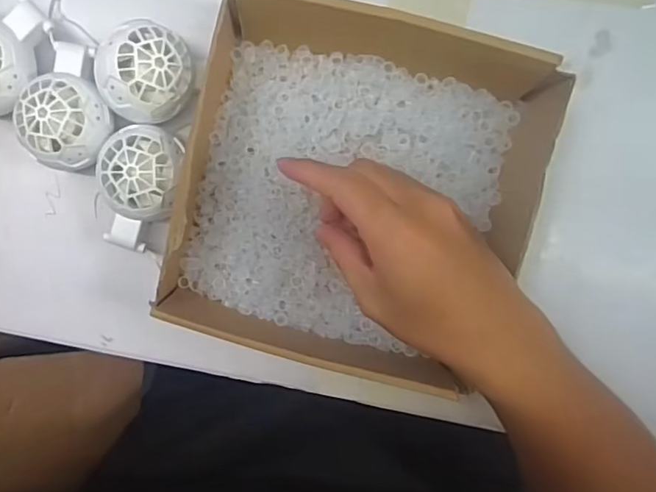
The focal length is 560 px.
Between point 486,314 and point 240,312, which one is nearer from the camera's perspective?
point 486,314

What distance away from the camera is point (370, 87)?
0.383 meters

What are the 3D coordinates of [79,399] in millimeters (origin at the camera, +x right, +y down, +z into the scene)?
(-219, 135, 465)

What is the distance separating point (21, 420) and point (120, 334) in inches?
4.81

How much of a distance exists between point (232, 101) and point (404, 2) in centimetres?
13.6

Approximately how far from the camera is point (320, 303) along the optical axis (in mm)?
393

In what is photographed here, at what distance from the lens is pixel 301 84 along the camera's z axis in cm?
38.0

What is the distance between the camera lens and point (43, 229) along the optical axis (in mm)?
389

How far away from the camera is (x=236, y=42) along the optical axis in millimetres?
380

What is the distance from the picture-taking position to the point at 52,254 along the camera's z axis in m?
0.392

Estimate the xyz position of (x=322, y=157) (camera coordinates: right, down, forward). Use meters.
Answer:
(-0.005, -0.060, 0.386)

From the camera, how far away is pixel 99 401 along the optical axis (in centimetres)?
48.0

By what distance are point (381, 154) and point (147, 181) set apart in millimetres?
156

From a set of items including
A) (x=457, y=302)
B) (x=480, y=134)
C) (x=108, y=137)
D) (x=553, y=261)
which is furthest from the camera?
(x=553, y=261)

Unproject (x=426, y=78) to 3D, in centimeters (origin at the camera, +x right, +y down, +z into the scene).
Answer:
(6.3, -11.1, 38.7)

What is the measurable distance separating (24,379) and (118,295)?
0.393ft

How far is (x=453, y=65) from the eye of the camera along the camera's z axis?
1.271 ft

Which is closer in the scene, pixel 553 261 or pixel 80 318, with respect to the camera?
pixel 80 318

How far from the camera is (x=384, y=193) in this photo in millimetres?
299

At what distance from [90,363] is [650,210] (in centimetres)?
51.1

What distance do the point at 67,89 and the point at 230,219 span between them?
135mm

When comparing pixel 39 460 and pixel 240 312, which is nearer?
pixel 240 312

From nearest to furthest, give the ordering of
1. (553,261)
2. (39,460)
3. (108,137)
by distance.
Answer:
(108,137), (39,460), (553,261)
